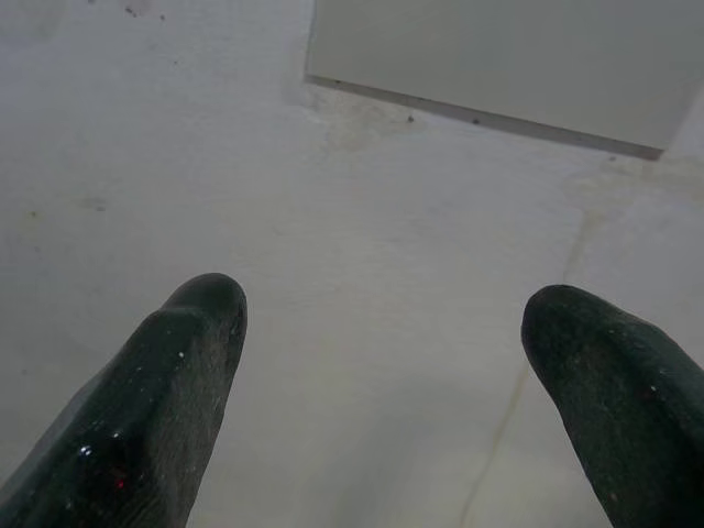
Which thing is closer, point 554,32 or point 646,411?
point 646,411

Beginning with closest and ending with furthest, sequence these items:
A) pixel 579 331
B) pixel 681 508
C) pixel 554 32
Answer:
pixel 681 508 → pixel 579 331 → pixel 554 32

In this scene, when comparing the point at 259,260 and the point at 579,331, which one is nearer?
the point at 579,331

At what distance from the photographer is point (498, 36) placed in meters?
0.337

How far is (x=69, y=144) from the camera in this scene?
0.427 m

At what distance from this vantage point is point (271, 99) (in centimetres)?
38.3

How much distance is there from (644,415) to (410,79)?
1.110 ft

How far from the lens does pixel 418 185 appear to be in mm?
402

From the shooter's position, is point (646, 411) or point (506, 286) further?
point (506, 286)

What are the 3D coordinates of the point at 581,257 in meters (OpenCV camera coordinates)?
(0.205, -0.004, 0.416)

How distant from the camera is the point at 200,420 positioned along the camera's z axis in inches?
2.97

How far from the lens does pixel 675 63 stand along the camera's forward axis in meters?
0.332

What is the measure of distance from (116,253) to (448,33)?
39.1cm

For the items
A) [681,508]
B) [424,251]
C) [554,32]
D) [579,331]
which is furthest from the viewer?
[424,251]

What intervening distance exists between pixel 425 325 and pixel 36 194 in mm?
420

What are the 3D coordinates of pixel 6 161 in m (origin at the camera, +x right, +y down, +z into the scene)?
(-0.349, -0.100, 0.444)

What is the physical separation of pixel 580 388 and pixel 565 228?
358 mm

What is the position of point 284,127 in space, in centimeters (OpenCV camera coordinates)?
(-6.5, -11.8, 39.3)

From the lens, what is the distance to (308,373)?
0.526m

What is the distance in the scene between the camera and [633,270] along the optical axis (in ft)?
1.364

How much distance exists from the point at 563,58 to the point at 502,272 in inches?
7.41

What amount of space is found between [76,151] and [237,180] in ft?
0.523

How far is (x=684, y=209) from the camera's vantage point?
1.261 ft
